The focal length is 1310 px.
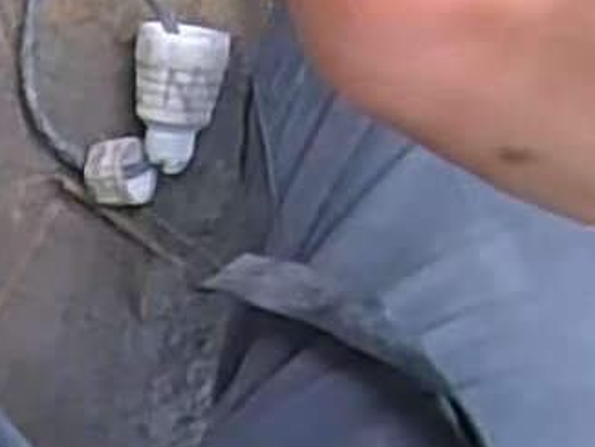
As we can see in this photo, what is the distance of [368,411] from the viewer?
0.452 metres

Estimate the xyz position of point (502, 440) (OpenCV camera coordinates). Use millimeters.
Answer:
(66, 71, 457)

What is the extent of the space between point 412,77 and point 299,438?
30.5 centimetres

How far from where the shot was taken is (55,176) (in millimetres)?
723

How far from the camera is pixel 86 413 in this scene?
750 millimetres

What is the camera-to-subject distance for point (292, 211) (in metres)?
0.513

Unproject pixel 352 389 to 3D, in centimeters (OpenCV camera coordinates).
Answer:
(1.7, 5.5, 45.5)

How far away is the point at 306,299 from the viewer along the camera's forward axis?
0.466m

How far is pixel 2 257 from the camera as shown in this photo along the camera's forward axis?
2.425 ft

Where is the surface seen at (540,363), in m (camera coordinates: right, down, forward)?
(0.081, 0.047, 0.470)

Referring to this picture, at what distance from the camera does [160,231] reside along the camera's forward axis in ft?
2.405

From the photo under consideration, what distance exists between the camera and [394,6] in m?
0.142

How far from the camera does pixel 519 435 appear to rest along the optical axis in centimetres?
45.9

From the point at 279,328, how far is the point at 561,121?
13.14 inches
